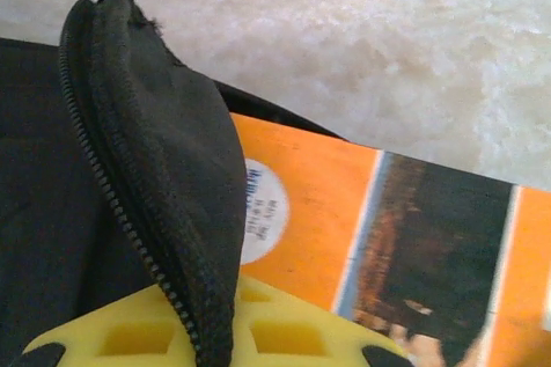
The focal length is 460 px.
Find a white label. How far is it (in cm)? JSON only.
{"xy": [267, 206], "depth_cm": 20.0}
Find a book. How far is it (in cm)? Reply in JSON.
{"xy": [463, 265], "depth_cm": 17.2}
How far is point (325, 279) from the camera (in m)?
0.183
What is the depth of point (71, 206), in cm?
32.4
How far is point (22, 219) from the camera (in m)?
0.322
